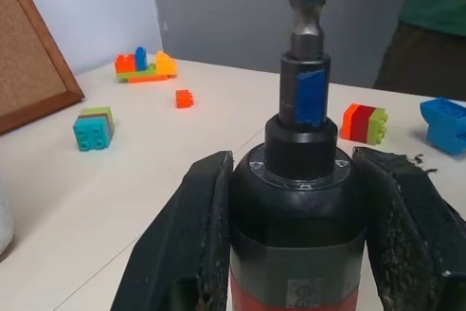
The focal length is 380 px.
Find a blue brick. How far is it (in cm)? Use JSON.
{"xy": [93, 135], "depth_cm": 40.5}
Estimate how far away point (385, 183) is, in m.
0.076
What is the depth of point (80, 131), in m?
0.402
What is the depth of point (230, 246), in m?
0.090
